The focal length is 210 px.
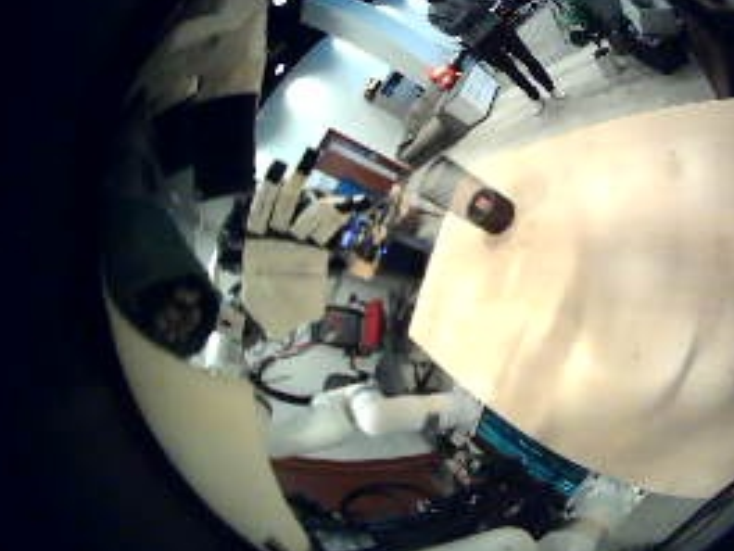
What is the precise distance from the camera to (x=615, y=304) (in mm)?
173

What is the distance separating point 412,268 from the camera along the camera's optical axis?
2823mm

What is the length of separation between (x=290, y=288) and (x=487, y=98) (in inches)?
125.75

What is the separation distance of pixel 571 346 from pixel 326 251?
1.394 ft

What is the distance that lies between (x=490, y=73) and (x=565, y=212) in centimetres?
380.8

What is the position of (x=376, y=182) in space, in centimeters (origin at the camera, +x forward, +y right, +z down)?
(440.6, 9.7, -197.3)

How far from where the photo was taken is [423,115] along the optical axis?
10.033ft

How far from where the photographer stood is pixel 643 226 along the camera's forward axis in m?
0.121

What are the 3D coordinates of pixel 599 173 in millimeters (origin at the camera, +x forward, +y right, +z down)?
(203, 451, -204)

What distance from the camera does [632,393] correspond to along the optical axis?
11.9 centimetres

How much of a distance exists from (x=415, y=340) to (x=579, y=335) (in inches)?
24.76

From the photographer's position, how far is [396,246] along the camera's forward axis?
2.772 m

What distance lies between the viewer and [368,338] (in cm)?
218.6

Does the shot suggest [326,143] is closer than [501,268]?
No

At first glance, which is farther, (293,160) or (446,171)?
(293,160)

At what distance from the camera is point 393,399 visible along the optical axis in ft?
1.692

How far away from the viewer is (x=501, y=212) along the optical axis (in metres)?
0.437

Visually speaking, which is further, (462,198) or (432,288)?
(432,288)

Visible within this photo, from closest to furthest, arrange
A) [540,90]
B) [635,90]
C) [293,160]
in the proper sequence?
1. [635,90]
2. [540,90]
3. [293,160]

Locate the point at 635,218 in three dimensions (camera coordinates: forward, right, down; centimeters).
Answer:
(13.6, 43.1, -7.9)

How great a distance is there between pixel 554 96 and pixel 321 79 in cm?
505.1

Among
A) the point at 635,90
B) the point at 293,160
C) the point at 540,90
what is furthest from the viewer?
the point at 293,160

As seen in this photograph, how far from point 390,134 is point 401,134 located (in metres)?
0.274
